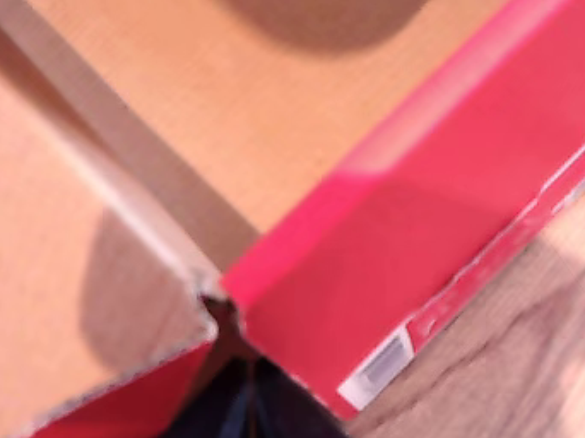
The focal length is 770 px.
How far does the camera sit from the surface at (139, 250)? 10.3cm
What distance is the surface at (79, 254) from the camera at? 11.0cm
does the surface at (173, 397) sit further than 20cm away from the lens no
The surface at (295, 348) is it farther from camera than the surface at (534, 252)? no
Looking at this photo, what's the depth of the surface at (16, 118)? 11.5cm
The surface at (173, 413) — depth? 10.3cm
